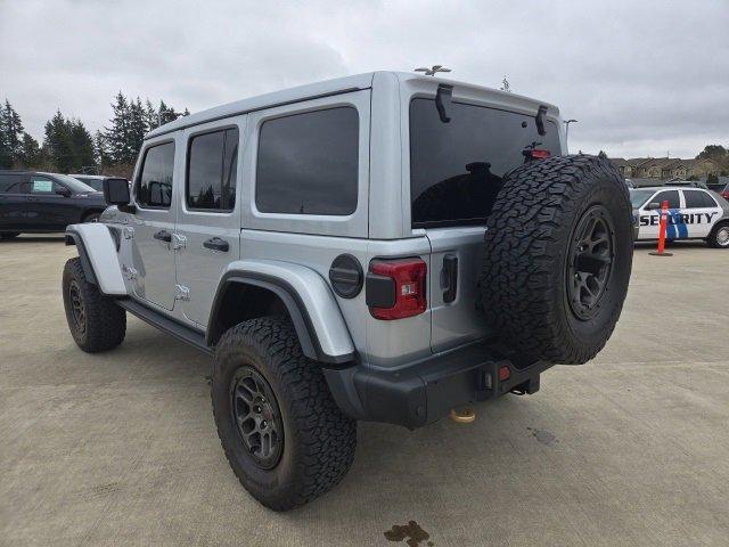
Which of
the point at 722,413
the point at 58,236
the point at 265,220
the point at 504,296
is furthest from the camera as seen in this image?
the point at 58,236

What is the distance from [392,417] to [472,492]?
832 millimetres

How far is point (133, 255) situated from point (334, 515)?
2497 millimetres

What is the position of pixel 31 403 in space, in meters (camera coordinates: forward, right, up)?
(3.44, -2.23, -0.87)

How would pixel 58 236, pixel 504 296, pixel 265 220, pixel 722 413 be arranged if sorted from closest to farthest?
pixel 504 296 → pixel 265 220 → pixel 722 413 → pixel 58 236

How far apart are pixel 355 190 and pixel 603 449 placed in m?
2.06

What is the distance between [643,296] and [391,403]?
19.3ft

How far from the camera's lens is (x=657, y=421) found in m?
3.19

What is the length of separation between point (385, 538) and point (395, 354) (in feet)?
2.66

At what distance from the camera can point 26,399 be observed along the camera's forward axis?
3.52 m

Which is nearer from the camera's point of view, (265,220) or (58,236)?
(265,220)

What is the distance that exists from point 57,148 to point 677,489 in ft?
288

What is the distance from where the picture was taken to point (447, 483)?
256 cm

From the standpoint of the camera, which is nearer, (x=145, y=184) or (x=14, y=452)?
(x=14, y=452)

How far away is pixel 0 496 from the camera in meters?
2.44

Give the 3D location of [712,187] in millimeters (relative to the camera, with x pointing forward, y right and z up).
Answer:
(29281, 19822, 4899)

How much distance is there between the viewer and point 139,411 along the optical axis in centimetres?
333

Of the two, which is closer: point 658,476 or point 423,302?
point 423,302

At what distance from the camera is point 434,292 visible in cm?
211

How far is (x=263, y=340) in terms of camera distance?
2.23 m

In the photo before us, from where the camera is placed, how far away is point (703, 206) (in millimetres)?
11734

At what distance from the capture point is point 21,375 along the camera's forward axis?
3959 millimetres

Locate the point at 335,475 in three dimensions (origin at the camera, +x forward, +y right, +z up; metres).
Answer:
(2.20, -0.12, -0.87)
